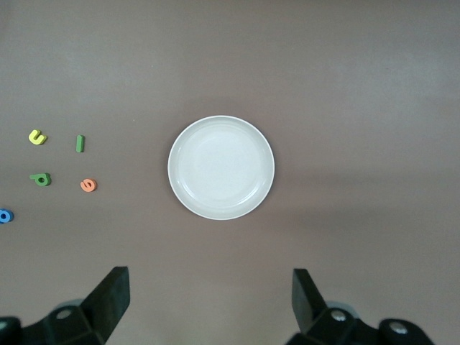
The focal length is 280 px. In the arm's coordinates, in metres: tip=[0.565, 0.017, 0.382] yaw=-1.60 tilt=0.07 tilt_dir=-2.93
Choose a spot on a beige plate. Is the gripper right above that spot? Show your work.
Beige plate: at (221, 167)
Going straight down, the gripper lands at: (220, 168)
Offset right in the image ≈ 0.001 m
Offset up in the image ≈ 0.004 m
Image right, in the arm's axes = (cos(yaw), sin(yaw)) = (cos(-1.60), sin(-1.60)) = (-0.029, -1.000)
Image up, in the arm's axes = (-sin(yaw), cos(yaw)) = (1.000, -0.029)
Move = offset right × image right + offset up × image up = 0.001 × (-0.029, -1.000) + 0.004 × (1.000, -0.029) = (0.004, -0.001) m
Goal = tip + move = (0.565, 0.017) + (0.004, -0.001) = (0.569, 0.016) m
Distance to move = √(0.004² + (-0.001)²) = 0.004 m
Lined up (within 0.02 m)? 0.004 < 0.02, so yes
